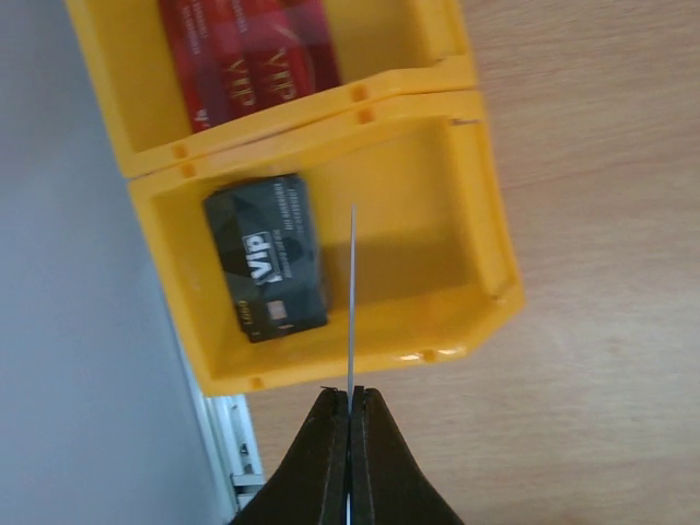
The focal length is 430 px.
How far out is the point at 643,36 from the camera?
8.97 inches

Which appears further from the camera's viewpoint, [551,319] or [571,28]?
[551,319]

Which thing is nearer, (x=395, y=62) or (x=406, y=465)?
(x=406, y=465)

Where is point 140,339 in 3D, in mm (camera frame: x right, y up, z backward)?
(-151, -59, -312)

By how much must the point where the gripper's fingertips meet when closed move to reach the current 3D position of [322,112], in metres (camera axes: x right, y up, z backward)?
(-0.011, 0.098, -0.091)

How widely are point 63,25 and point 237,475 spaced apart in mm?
348

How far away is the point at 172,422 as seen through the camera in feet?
1.089

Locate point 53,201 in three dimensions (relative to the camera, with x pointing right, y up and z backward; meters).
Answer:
(-0.180, 0.035, -0.259)

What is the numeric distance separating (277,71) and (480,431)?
0.874ft

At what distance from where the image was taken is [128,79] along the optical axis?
225 mm

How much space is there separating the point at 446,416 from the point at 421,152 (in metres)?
0.176

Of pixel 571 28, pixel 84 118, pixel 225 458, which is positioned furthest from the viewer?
pixel 225 458

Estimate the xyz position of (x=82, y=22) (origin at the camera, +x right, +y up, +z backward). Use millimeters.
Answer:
(-126, 113, -203)

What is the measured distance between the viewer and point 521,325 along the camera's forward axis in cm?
27.0

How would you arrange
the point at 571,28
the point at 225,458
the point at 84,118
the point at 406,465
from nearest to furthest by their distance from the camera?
1. the point at 406,465
2. the point at 571,28
3. the point at 84,118
4. the point at 225,458

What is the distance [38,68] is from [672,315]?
0.411 m

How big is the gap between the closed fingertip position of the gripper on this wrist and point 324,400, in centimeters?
1.5

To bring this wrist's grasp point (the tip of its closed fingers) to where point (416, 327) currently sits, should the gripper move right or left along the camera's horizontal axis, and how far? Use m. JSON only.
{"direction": "right", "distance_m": 0.037}

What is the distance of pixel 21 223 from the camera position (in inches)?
9.37

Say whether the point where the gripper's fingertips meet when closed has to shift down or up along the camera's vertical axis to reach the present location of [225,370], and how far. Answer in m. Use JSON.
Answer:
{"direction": "down", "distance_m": 0.027}

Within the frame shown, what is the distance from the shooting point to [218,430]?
0.347m

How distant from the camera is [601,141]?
241 mm

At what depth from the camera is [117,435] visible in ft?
0.926

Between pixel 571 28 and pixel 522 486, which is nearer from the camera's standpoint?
pixel 571 28

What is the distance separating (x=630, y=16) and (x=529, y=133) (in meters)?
0.076

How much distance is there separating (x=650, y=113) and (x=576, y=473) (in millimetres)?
229

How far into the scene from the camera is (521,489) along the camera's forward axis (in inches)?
11.49
